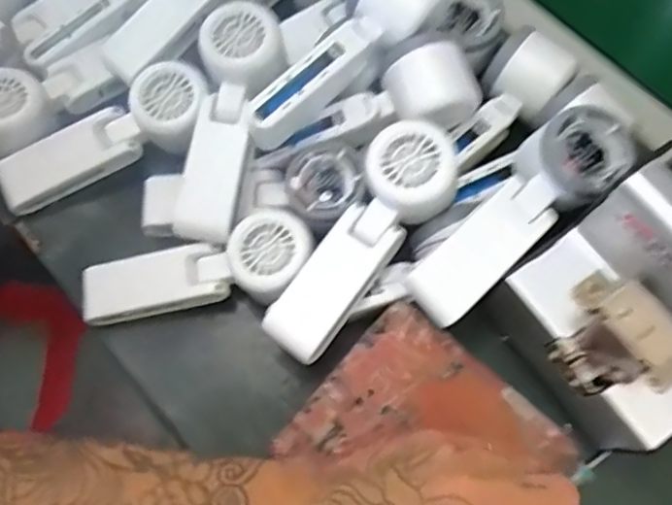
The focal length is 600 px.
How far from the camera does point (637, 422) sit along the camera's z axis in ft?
1.097

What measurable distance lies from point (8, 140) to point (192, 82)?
0.141 meters

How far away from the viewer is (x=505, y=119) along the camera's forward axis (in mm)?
431

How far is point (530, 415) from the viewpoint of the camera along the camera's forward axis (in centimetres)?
37.5

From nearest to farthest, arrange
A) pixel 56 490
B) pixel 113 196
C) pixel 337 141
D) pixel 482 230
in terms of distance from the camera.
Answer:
pixel 56 490, pixel 482 230, pixel 337 141, pixel 113 196

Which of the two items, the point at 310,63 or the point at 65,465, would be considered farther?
the point at 310,63

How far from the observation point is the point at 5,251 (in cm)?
61.7

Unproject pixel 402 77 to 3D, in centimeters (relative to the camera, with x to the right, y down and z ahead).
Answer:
(4.6, -12.0, 41.3)

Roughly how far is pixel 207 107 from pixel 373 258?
16.1 centimetres

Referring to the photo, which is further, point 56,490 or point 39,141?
point 39,141

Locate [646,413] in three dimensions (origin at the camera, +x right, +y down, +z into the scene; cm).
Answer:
(17.3, 9.0, 33.5)

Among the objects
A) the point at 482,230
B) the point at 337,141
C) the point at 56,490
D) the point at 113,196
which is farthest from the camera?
the point at 113,196

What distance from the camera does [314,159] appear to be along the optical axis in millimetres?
421

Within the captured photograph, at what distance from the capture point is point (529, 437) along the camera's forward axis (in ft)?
1.214

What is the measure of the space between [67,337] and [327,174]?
94.8 centimetres

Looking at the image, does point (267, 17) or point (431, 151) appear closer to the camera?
point (431, 151)

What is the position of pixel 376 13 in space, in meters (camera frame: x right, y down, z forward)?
(0.028, -0.166, 0.416)

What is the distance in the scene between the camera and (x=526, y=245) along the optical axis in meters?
0.369

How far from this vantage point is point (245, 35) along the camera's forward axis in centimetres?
41.7

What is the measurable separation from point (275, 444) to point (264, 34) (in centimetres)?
27.4

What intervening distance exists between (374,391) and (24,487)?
199 millimetres

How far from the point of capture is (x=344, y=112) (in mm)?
420

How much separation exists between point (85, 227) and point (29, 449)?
190 mm
